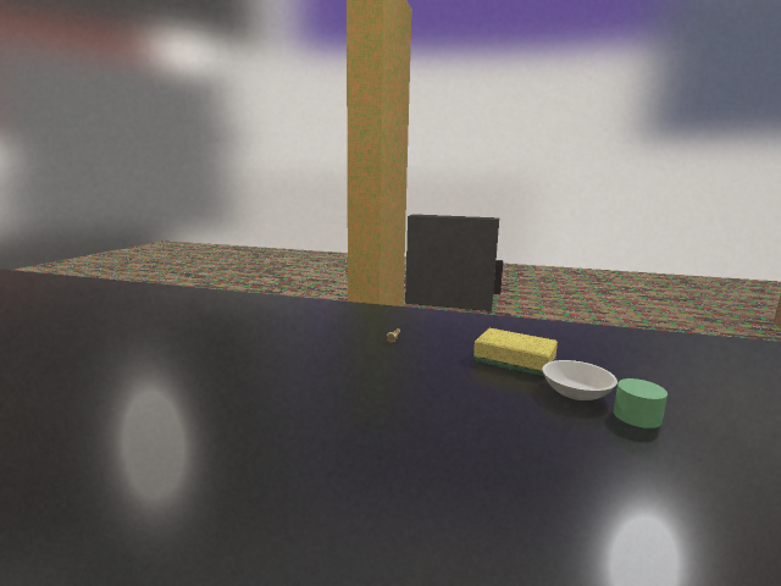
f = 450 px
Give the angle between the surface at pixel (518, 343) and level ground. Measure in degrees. 2
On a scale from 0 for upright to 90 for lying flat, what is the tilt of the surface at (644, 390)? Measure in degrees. 90
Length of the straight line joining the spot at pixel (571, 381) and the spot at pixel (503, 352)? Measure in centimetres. 8.6
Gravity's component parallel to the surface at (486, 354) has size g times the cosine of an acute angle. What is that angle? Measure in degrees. 1
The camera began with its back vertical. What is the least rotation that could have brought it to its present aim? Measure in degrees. 15
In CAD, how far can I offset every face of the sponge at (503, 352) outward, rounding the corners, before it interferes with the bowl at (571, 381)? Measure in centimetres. 0.5
